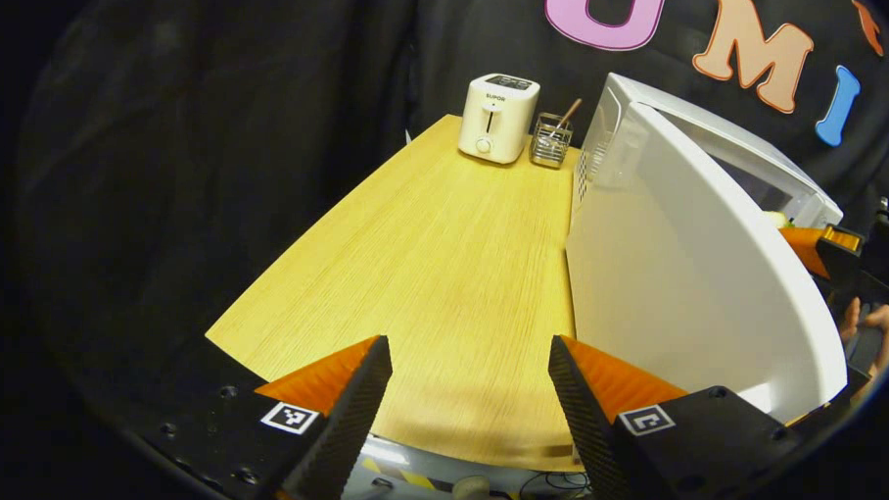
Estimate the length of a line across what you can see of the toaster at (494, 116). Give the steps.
Real size ≈ 13.1 cm
Edges: (464, 108), (528, 126)
Size in pixels = √((528 − 464)² + (126 − 108)²) = 66 px
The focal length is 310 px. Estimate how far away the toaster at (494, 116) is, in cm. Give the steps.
Depth = focal length × real size / size in pixels = 310 × 13.1 / 66 = 61.5 cm
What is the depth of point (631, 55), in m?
0.61
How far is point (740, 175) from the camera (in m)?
0.27
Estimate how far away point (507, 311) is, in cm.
33.8
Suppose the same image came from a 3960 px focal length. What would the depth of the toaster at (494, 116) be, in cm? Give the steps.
Depth = focal length × real size / size in pixels = 3960 × 13.1 / 66 = 786.0 cm
